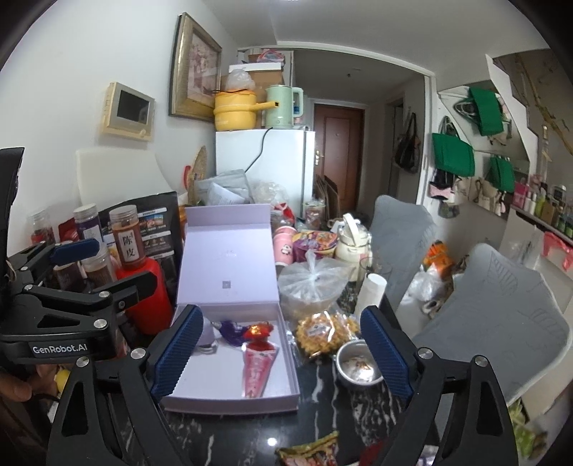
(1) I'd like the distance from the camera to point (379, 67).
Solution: 4.8 feet
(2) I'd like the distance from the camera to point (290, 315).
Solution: 1.5 feet
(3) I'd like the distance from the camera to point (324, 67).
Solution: 5.7 feet
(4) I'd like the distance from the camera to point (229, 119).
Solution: 3.1 feet
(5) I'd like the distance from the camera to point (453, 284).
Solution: 4.5 feet
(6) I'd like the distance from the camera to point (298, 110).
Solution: 3.3 feet
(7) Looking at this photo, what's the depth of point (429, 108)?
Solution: 4.3 feet
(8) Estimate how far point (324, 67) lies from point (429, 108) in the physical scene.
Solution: 3.8 feet
